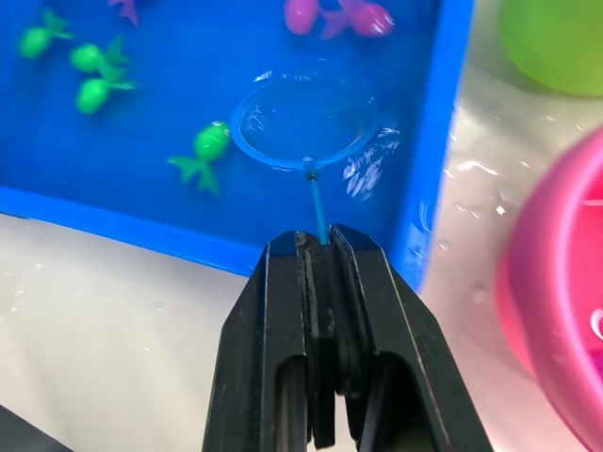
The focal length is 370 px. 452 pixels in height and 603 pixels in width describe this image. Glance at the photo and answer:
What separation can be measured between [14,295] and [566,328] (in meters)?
0.303

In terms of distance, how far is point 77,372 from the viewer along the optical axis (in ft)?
0.731

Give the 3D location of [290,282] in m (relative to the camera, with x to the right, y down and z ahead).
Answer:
(-0.002, 0.011, 0.067)

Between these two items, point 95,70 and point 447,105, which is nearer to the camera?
point 447,105

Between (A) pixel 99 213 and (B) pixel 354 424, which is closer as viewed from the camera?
(B) pixel 354 424

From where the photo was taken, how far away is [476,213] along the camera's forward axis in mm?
188

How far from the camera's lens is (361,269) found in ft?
0.224

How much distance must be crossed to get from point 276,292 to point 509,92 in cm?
19.8

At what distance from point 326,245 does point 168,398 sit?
0.584 ft

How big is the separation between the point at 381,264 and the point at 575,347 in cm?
6.7

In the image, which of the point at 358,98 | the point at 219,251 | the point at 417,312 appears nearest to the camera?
the point at 417,312

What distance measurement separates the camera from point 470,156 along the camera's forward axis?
0.194 metres

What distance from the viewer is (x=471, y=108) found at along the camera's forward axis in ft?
0.651

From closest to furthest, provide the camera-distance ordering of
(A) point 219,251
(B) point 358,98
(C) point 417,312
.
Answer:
(C) point 417,312 < (A) point 219,251 < (B) point 358,98

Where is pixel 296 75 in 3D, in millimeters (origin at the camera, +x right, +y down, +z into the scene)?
(-3, -80, 198)

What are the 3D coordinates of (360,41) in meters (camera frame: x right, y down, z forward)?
(0.031, -0.096, 0.194)

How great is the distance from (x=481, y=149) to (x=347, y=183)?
0.078m

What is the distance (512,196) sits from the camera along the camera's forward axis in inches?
7.40

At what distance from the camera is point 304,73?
19.7 cm

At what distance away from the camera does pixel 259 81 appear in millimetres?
203

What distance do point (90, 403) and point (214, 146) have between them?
17.0 cm

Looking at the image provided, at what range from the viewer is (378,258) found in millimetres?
71

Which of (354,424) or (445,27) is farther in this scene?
(445,27)
